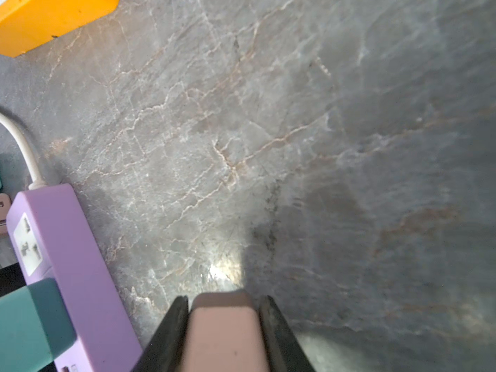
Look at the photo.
**Question:** Measure how far the pink plug located at 225,340 is from the gripper's fingertips. I need it in cm.
**Answer:** The pink plug located at 225,340 is 2.2 cm away.

